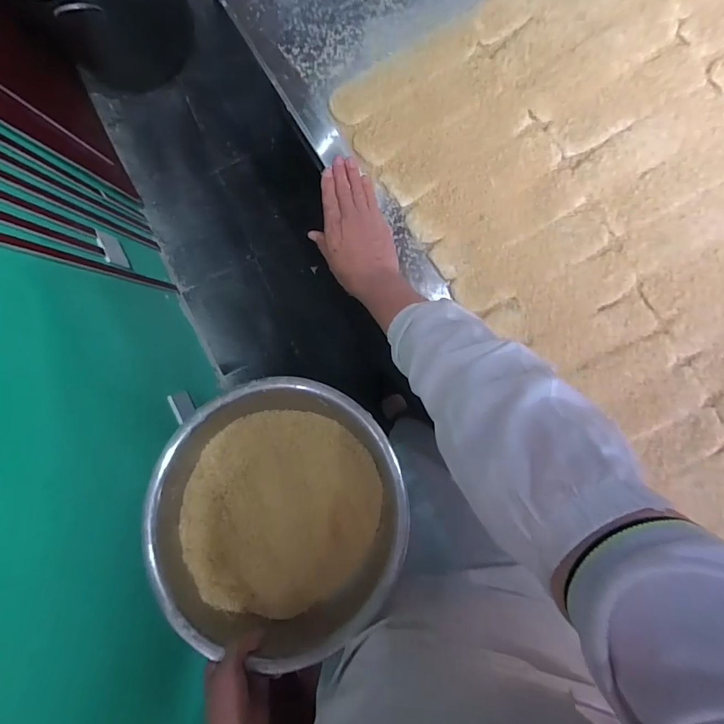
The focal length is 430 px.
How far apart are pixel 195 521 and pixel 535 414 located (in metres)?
0.481

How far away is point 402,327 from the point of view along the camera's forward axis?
0.439m

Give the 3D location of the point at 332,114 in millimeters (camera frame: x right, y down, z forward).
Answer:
(-40, -321, 543)

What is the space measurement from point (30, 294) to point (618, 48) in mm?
916

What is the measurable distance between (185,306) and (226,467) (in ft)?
2.953

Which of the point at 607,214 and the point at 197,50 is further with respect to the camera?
the point at 197,50

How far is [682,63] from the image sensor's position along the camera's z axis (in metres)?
0.539

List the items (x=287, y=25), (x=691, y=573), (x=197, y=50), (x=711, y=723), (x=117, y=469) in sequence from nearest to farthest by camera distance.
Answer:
(x=711, y=723) < (x=691, y=573) < (x=287, y=25) < (x=117, y=469) < (x=197, y=50)

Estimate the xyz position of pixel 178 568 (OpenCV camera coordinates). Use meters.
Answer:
(-0.238, 0.266, 0.546)

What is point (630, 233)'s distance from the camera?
550mm

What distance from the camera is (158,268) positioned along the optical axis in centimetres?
127.4

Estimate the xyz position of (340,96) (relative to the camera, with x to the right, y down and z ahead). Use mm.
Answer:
(-30, -342, 539)

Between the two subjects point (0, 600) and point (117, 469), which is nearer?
point (0, 600)

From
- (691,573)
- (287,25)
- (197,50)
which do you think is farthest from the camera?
(197,50)

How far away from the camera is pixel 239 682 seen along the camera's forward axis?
45.6 centimetres

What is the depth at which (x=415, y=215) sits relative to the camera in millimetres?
549

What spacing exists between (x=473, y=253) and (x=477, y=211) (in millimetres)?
54

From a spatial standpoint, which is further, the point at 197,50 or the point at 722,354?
the point at 197,50

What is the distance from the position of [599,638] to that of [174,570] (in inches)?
19.62

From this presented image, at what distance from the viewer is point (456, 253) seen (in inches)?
21.58

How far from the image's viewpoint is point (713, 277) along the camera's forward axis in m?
0.553

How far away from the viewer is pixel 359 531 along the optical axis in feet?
1.931

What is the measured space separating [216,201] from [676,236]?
124.1 cm
